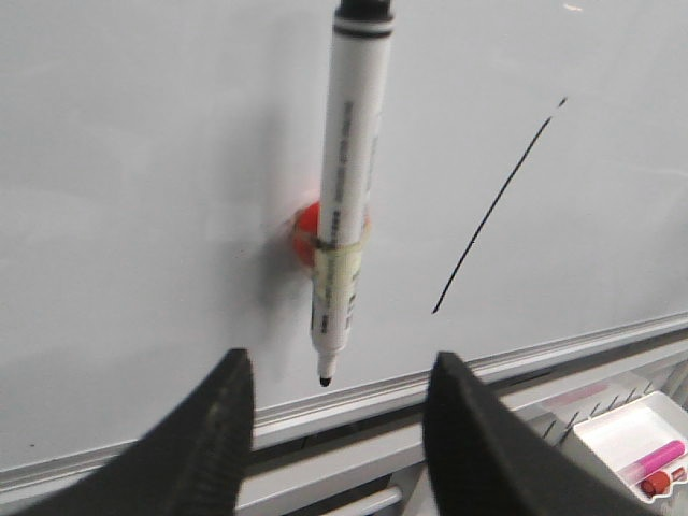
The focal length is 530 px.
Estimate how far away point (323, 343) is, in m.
0.187
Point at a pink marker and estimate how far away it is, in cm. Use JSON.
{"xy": [658, 459], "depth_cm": 51.6}
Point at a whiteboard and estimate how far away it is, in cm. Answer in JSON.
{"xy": [163, 123], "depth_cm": 14.0}
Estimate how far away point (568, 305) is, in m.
0.343
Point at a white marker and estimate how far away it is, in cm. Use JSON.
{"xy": [361, 27], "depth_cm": 12.5}
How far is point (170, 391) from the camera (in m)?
0.188
